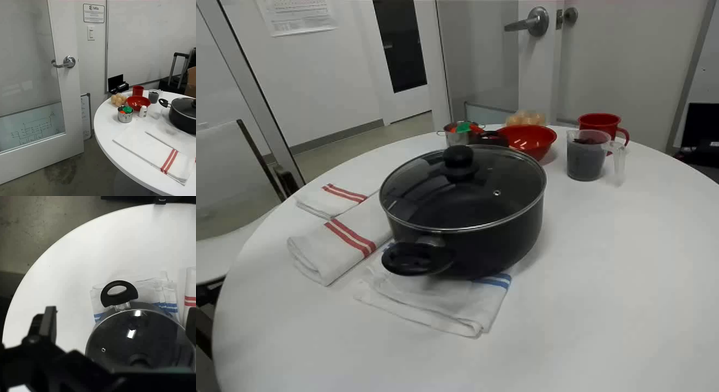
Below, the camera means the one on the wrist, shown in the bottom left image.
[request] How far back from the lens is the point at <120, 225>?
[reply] About 60.4 centimetres.
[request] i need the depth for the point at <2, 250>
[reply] About 147.4 centimetres.
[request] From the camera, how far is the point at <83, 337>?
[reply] About 68.9 centimetres.
